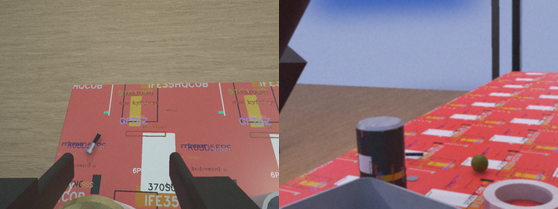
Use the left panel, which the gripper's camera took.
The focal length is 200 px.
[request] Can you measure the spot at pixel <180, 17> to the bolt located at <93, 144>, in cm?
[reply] 131.2 cm
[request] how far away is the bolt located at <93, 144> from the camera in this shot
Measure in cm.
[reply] 26.2 cm
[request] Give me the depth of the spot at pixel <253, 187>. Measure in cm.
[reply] 22.8 cm
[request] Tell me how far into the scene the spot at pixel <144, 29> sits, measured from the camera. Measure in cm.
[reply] 133.9 cm
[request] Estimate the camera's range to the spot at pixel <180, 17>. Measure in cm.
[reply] 136.2 cm
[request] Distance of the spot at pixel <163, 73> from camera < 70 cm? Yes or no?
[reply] no
